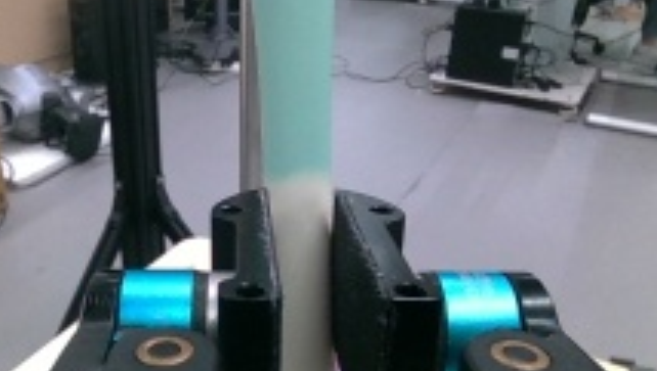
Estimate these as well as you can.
The camera sees the utensil at pixel (x=290, y=35) at a depth of 10 cm.
The estimated distance from the surface at (x=151, y=246) to the utensil at pixel (x=290, y=35) is 139 cm.
The distance between the camera and the surface at (x=403, y=19) comes out to 466 cm.
For the surface at (x=480, y=59) versus the surface at (x=151, y=246), closer to the camera is the surface at (x=151, y=246).
The surface at (x=207, y=160) has a depth from the camera of 246 cm.
Measured from the camera, the surface at (x=207, y=26) is 366 cm away.
From the lens, the surface at (x=369, y=213) is about 10 cm away.
